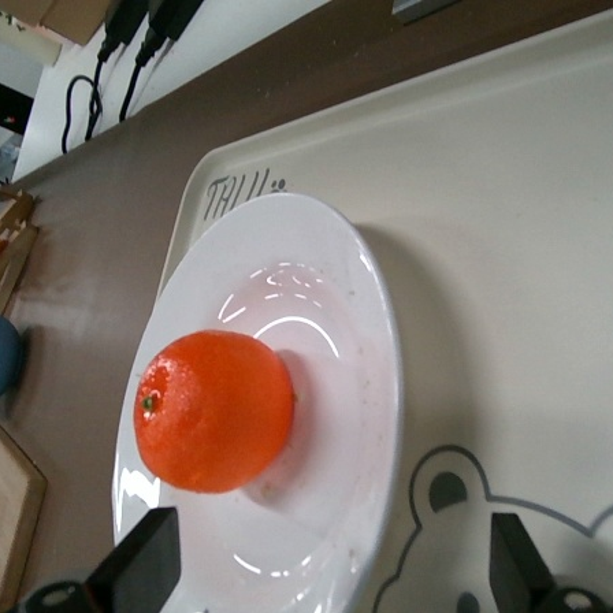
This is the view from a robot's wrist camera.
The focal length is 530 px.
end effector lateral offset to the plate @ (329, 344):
0.9 centimeters to the left
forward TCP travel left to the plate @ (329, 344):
8.4 centimeters
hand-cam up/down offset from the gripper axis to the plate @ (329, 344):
4.4 centimeters up
